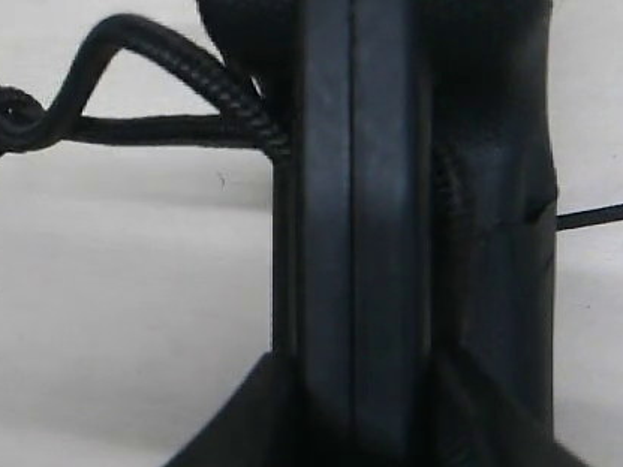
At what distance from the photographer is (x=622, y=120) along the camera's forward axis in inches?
11.82

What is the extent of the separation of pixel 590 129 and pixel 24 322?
0.288 meters

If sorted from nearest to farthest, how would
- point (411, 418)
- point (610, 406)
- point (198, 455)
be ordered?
point (198, 455), point (411, 418), point (610, 406)

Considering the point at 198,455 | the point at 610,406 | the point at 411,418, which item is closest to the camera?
the point at 198,455

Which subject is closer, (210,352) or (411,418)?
(411,418)

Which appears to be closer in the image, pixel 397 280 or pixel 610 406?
pixel 397 280

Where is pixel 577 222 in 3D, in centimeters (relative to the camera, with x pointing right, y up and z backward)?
(11.0, 0.5, -30.3)

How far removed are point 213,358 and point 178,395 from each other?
0.083ft

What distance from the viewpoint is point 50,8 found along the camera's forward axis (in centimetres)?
39.1

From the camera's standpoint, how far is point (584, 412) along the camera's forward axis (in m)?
0.298

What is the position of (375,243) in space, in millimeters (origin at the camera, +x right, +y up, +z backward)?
(9, -1, -104)

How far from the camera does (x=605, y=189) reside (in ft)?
0.986

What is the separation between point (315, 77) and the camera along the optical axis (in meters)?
0.107

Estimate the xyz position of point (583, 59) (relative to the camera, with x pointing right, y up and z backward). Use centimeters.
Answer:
(11.4, 7.3, -30.7)

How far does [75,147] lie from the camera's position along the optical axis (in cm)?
38.1

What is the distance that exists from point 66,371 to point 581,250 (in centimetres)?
25.3

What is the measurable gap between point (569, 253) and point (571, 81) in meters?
0.072

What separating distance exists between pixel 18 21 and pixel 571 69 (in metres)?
0.280

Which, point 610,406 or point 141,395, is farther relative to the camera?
point 141,395

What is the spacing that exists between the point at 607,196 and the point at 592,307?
0.046m

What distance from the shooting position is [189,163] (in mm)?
361

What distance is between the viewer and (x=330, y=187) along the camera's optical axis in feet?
0.347

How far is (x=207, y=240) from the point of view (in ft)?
1.166
